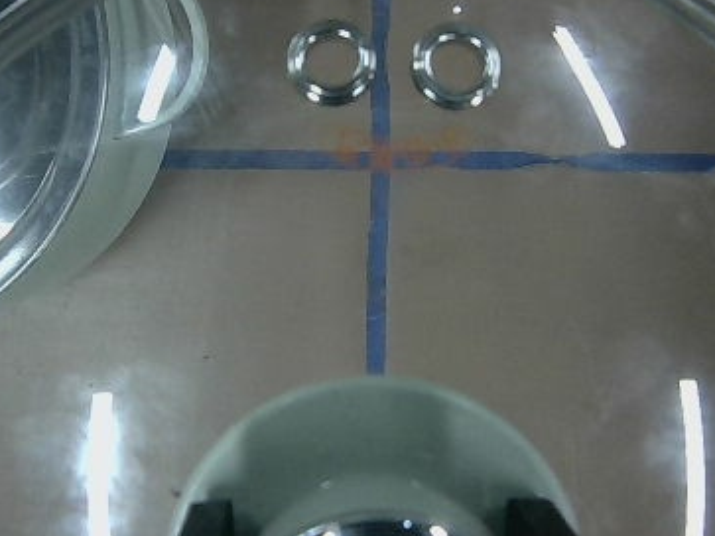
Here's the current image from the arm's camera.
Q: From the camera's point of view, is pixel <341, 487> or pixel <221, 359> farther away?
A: Pixel <221, 359>.
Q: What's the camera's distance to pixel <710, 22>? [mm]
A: Roughly 181 millimetres.
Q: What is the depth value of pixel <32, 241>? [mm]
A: Roughly 360 millimetres.
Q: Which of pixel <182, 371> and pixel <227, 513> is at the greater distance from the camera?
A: Pixel <182, 371>.
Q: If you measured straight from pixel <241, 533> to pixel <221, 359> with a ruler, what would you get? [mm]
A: Roughly 351 millimetres.
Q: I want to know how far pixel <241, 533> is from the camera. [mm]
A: Roughly 148 millimetres.
